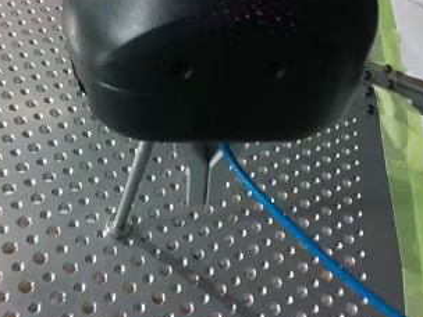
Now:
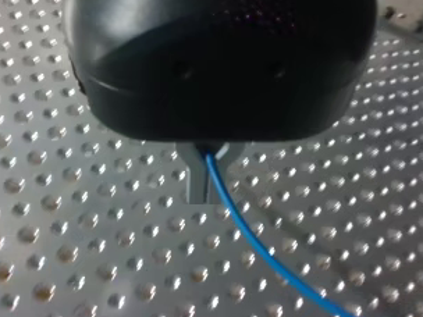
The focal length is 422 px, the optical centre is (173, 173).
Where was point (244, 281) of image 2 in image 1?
out of view
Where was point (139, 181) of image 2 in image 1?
[116, 291]
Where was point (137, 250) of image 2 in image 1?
out of view
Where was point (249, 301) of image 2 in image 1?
out of view
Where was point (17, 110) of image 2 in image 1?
[3, 242]
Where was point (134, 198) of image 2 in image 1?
[114, 308]
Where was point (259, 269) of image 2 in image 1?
out of view
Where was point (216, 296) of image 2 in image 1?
out of view
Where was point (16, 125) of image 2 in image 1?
[4, 258]
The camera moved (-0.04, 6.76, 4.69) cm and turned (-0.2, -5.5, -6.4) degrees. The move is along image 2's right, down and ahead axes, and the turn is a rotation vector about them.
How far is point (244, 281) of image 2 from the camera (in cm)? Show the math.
In image 1: out of view, so can't triangulate
Estimated depth ~ 21.2 cm
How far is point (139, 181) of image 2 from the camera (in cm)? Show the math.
In image 1: (116, 291)
Lens distortion: small
Without the rotation = (116, 291) rotated by (0.2, 5.5, 6.4) degrees = (144, 284)
Shift in y = 284 - 181 = 103 px
Pixels from centre = 284 - 173 = 111 px
Depth = (focal length * move down - pixels from centre * move ahead) / shift = (422 * 6.76 - 111 * 4.69) / 103 = (2852.72 - 520.59) / 103 = 2332.13 / 103 = 22.6 cm
